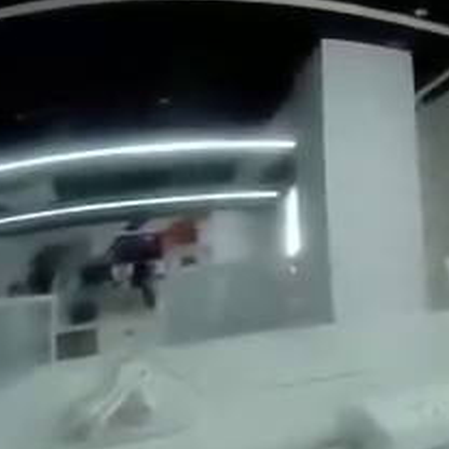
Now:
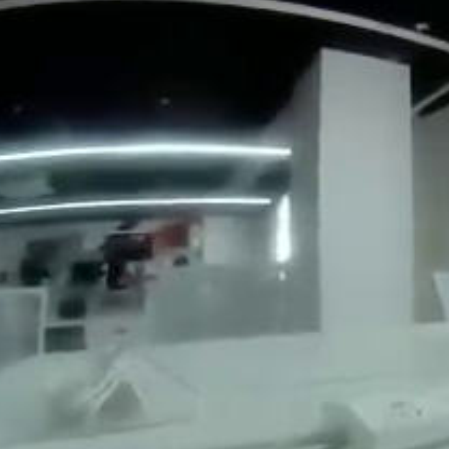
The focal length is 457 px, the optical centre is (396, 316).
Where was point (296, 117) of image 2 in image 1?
[299, 109]
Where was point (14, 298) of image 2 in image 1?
[23, 308]
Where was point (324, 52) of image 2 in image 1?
[325, 43]
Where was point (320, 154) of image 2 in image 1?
[325, 145]
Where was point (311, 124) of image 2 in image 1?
[315, 115]
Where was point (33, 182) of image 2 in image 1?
[38, 189]
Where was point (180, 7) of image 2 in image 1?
[175, 6]
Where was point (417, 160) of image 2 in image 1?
[423, 147]
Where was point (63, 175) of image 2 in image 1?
[67, 181]
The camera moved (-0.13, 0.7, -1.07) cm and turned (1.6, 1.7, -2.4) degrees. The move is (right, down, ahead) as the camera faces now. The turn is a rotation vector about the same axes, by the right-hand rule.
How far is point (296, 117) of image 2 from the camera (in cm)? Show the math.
Same point in image 1: (299, 109)
Lens distortion: too large to triangulate
Depth ≈ 307.2 cm
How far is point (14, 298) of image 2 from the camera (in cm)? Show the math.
Same point in image 1: (23, 308)
Lens distortion: too large to triangulate
Depth ≈ 130.5 cm
